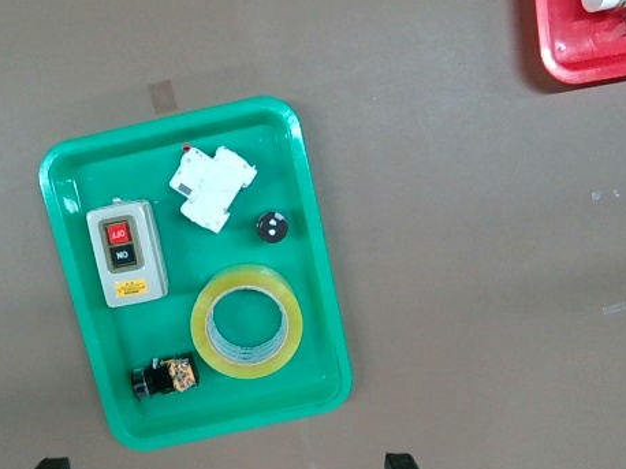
<question>Would a gripper entering from the left border of the photo reach the green tray near x=127, y=163 sooner than one entering from the right border?</question>
<answer>Yes.</answer>
<question>Pushed sideways the long way to the frame's border, which border does the green tray near x=127, y=163 hit, left or right?</question>
<answer>Right.</answer>
<question>Suppose a toy car drives from the white breaker near x=209, y=183 straight to the photo's left side. Does it have to cross the middle of the photo?</question>
<answer>No.</answer>
